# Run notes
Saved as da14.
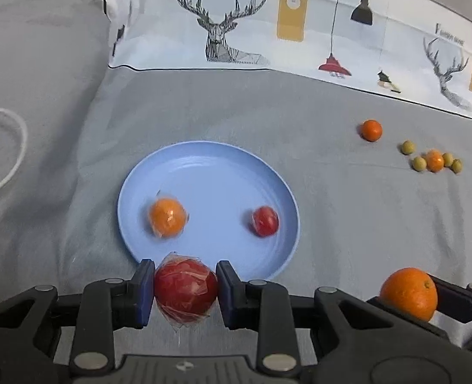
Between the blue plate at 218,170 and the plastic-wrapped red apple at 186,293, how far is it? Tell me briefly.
The distance is about 281mm.
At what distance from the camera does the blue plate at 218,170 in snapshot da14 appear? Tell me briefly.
That's 395mm.
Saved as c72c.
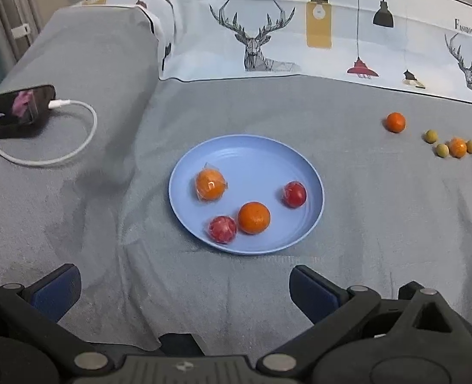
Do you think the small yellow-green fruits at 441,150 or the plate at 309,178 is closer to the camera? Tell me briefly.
Going with the plate.
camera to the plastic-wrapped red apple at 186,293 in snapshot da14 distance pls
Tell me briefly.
Its depth is about 122mm.
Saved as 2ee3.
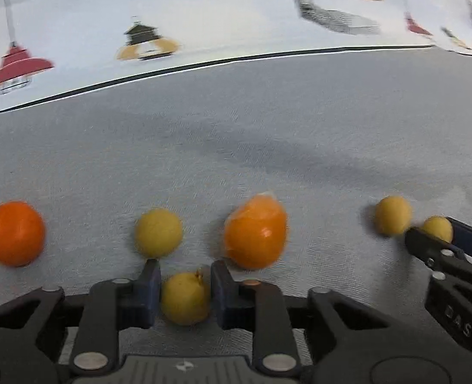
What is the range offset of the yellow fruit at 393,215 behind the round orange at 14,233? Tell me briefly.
Looks like 51mm.
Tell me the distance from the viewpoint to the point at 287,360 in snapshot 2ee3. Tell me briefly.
Roughly 63mm from the viewpoint.
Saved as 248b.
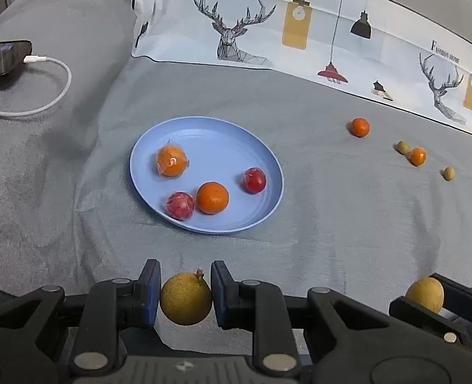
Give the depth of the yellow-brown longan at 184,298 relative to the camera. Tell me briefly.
It's roughly 120mm from the lens.
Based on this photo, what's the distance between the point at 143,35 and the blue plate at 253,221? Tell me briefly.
roughly 482mm
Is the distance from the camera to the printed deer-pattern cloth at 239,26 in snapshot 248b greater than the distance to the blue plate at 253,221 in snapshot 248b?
Yes.
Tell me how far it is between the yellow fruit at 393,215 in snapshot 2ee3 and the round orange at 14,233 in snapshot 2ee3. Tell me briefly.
Roughly 225mm.
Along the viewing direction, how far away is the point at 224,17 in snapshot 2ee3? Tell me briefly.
The camera is 326mm from the point at 224,17 in snapshot 2ee3.
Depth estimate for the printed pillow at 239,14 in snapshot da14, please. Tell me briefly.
I'd say 584mm.
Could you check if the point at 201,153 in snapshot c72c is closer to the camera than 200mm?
No.
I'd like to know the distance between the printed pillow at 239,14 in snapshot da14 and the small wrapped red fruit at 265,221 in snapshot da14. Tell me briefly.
I get 457mm.
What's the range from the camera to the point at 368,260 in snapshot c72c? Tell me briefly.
Depth: 366mm.
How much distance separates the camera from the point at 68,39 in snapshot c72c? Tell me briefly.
Somewhere near 387mm.
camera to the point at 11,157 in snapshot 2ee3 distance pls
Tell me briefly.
I'd say 190mm.
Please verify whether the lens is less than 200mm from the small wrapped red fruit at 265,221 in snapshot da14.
No.
